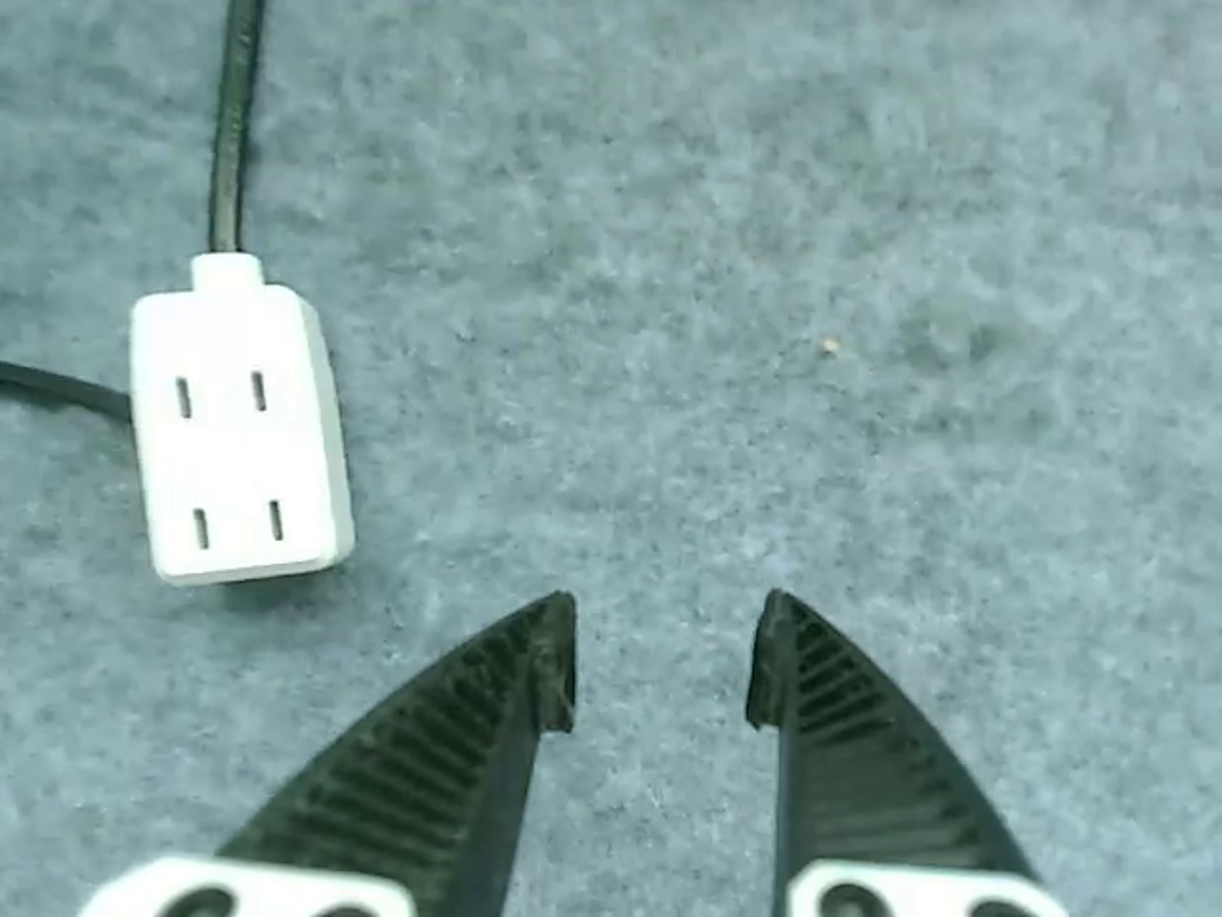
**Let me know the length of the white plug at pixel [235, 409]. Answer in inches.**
2.2 inches.

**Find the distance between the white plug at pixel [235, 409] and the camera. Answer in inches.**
5.6 inches.

